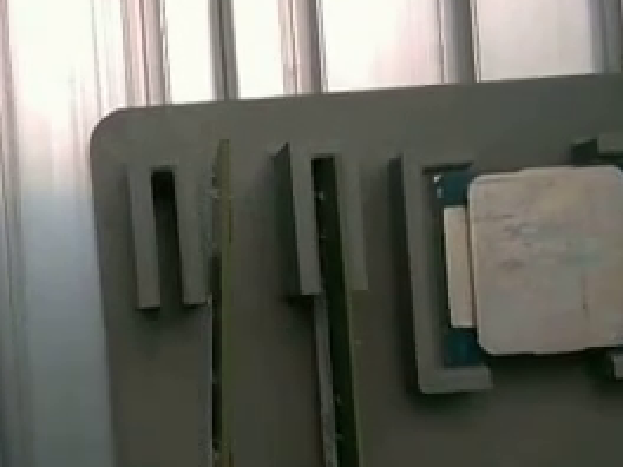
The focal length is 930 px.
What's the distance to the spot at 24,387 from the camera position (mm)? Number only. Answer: 225
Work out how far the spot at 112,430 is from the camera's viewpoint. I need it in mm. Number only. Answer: 227
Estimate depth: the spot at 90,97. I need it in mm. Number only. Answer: 235
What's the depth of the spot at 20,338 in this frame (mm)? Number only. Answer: 226
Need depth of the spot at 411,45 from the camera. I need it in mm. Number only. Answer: 251
